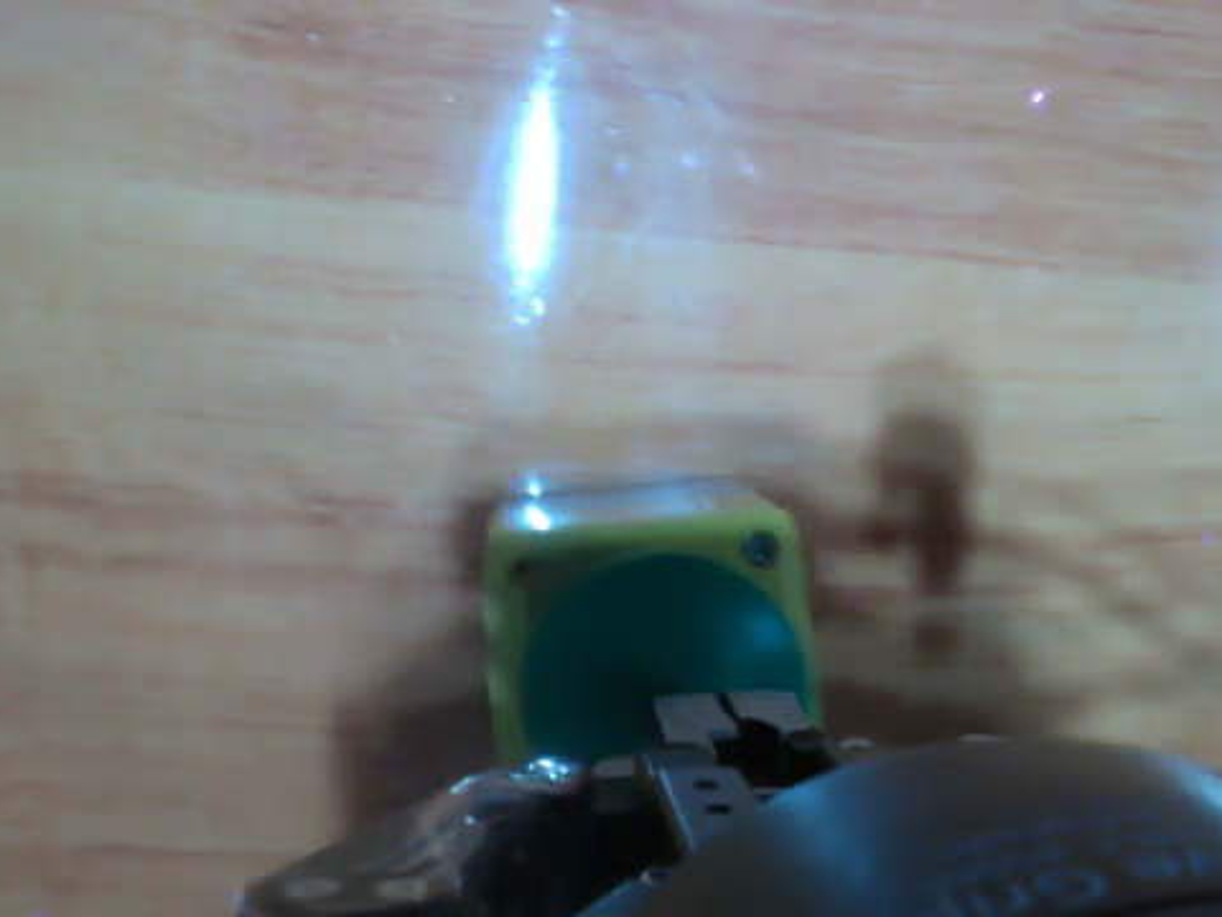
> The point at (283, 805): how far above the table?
0.0 centimeters
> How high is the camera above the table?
32.4 centimeters
